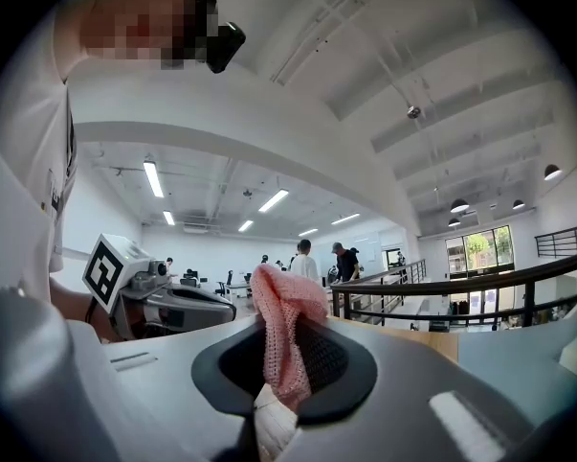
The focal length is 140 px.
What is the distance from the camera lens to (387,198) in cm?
283.0

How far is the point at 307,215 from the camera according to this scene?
6.75 metres

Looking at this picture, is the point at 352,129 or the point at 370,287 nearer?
the point at 370,287

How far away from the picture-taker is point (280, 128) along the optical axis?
132.4cm

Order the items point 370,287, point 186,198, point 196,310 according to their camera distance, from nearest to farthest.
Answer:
point 196,310
point 370,287
point 186,198

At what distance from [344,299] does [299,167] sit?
4.595 ft

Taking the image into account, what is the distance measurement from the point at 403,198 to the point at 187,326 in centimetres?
570.7

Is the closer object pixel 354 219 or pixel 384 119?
pixel 384 119

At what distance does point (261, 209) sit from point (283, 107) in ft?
9.33

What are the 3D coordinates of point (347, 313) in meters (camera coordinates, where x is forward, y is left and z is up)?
(1.239, -0.588, -0.807)

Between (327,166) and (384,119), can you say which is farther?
(384,119)

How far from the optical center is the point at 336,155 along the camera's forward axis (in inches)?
72.91

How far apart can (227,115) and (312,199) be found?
4611 millimetres

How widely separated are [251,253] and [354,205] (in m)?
5.12

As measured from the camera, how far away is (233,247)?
6.45m

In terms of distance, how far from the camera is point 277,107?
1357 mm

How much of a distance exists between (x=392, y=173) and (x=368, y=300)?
3868mm

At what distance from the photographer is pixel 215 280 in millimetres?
5640

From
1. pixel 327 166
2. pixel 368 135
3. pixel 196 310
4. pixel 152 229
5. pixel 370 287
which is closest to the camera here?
pixel 196 310

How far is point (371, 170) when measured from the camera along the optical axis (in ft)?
8.57

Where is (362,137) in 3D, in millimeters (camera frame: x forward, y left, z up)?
(2747, -1625, 2089)

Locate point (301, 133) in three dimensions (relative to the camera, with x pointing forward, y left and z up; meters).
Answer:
(1.510, -0.155, 1.121)

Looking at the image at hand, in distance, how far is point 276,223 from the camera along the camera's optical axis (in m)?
7.25
